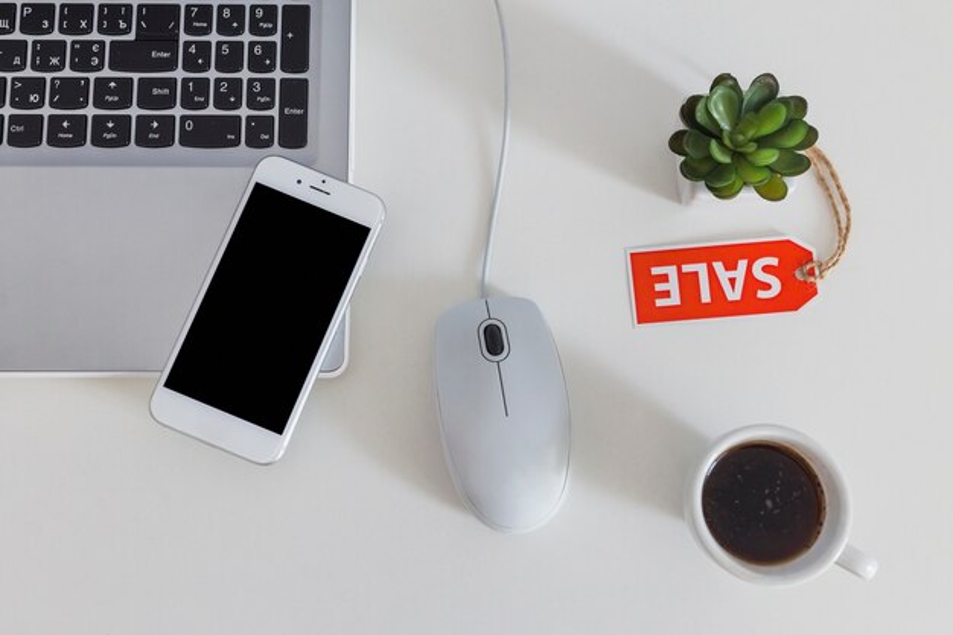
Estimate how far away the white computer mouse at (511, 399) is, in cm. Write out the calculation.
Edge pixels: (488, 296), (518, 532)
Physical size across the line of sight: about 14.7 cm
Apparent size = sqrt((518 - 488)^2 + (532 - 296)^2) = 238 px
Focal length: about 880 px
Distance = focal length * physical size / apparent size = 880 * 14.7 / 238 = 54.4 cm
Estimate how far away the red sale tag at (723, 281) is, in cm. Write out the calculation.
Edge pixels: (630, 299), (818, 283)
Physical size across the line of sight: about 12.7 cm
Apparent size = sqrt((818 - 630)^2 + (299 - 283)^2) = 189 px
Distance = focal length * physical size / apparent size = 880 * 12.7 / 189 = 59.1 cm
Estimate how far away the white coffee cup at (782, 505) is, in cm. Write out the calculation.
Edge pixels: (688, 504), (851, 504)
Physical size across the line of sight: about 9.4 cm
Apparent size = 851 - 688 = 163 px
Distance = focal length * physical size / apparent size = 880 * 9.4 / 163 = 50.7 cm
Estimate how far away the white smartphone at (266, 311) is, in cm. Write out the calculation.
Edge pixels: (326, 173), (206, 444)
Physical size across the line of sight: about 18.4 cm
Apparent size = sqrt((326 - 206)^2 + (444 - 173)^2) = 296 px
Distance = focal length * physical size / apparent size = 880 * 18.4 / 296 = 54.7 cm
